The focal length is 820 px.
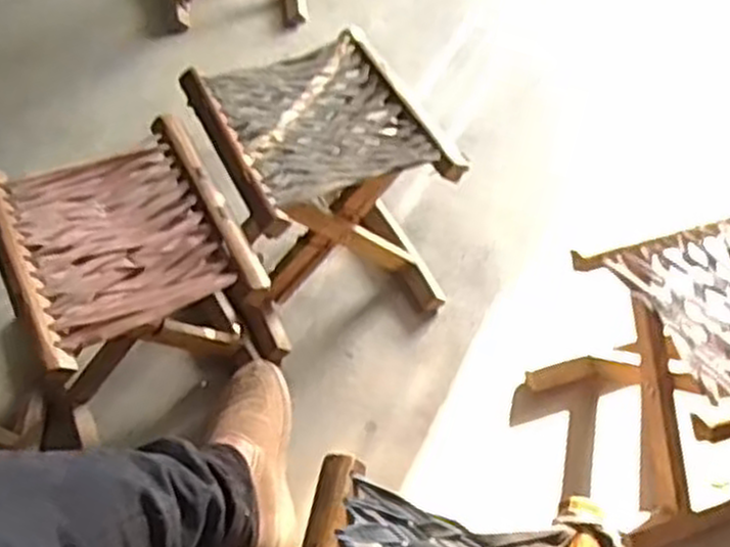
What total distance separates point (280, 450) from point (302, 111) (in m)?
0.378

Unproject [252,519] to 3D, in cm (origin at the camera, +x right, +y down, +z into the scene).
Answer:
(-10.6, 23.1, 76.8)

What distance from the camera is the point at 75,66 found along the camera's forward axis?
1367 millimetres

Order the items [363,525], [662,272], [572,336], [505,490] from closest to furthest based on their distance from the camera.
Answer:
[363,525]
[662,272]
[505,490]
[572,336]

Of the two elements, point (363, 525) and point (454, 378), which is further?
point (454, 378)

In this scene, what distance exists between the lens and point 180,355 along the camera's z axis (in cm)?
99.9

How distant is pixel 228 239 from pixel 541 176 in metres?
0.617

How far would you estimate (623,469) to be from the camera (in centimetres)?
92.0

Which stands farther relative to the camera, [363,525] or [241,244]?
[241,244]

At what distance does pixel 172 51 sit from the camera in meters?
1.371

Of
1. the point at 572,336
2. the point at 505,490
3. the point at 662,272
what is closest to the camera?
the point at 662,272

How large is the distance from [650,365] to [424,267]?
0.334 meters

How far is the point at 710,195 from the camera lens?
1256mm

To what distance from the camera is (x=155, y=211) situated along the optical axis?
2.753 feet

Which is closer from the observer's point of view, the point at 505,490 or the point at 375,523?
the point at 375,523

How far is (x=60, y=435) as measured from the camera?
928mm

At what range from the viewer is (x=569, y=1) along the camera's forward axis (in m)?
1.603

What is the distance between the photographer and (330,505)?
62.3 centimetres

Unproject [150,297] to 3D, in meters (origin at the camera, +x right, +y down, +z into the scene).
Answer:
(-0.204, 0.022, 0.776)

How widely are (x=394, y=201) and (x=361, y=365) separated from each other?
0.271m

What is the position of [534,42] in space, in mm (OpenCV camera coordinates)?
(304, -417, 1483)

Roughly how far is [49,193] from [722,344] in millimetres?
677

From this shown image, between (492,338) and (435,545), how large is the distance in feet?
1.427
